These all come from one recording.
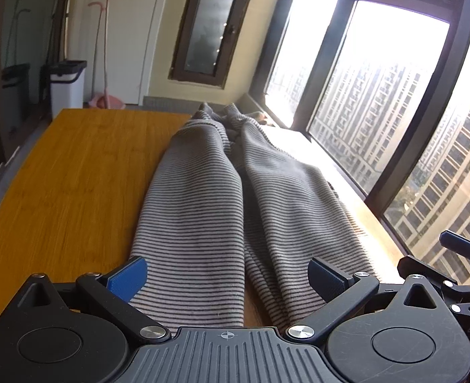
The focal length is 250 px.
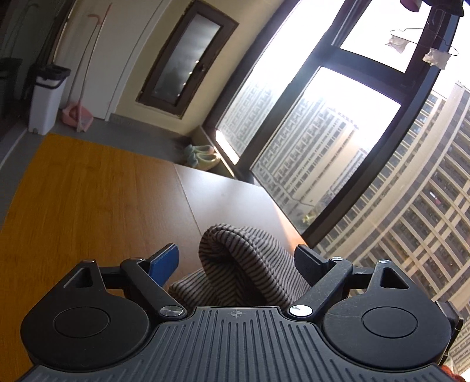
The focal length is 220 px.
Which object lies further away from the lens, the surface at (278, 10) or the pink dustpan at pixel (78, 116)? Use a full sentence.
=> Measured from the camera, the farther of the surface at (278, 10) and the pink dustpan at pixel (78, 116) is the surface at (278, 10).
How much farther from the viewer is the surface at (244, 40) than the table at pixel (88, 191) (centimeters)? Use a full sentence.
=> The distance from the camera to the surface at (244, 40) exceeds that to the table at pixel (88, 191) by 129.4 centimetres.
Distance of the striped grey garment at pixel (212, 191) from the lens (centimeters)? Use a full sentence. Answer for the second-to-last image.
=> The striped grey garment at pixel (212, 191) lies at roughly 25.8 centimetres from the camera.
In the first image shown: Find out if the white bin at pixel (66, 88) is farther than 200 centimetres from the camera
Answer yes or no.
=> No
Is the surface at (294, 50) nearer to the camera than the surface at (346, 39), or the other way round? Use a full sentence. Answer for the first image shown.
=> When the surface at (346, 39) and the surface at (294, 50) are compared by distance to the camera, the closer is the surface at (346, 39).
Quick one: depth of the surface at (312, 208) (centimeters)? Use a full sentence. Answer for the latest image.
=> The surface at (312, 208) has a depth from the camera of 109.0 centimetres.
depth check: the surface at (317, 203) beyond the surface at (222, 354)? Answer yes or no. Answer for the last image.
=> Yes
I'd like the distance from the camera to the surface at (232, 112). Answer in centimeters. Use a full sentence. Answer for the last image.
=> From the lens, the surface at (232, 112) is about 178.2 centimetres away.
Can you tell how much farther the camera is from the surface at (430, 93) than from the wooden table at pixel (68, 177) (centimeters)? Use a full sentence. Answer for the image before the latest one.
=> Measured from the camera, the surface at (430, 93) sits behind the wooden table at pixel (68, 177) by 36.1 centimetres.
